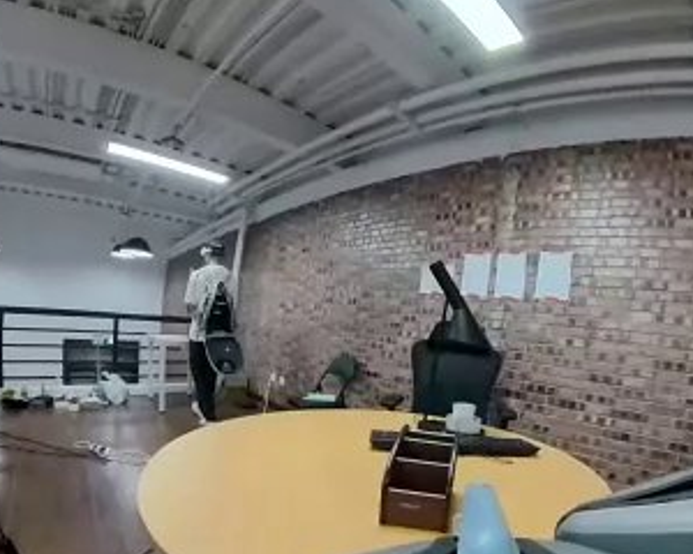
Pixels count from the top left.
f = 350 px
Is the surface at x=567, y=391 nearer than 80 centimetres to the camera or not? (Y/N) N
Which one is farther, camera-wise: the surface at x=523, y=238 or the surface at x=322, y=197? The surface at x=322, y=197
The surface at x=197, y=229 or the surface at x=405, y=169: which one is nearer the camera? The surface at x=405, y=169
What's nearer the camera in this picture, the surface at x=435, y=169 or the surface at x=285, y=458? The surface at x=285, y=458
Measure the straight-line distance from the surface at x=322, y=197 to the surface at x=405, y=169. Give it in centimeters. 119 centimetres
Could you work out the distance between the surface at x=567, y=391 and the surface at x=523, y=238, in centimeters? 103 centimetres
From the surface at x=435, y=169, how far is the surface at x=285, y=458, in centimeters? 261 centimetres
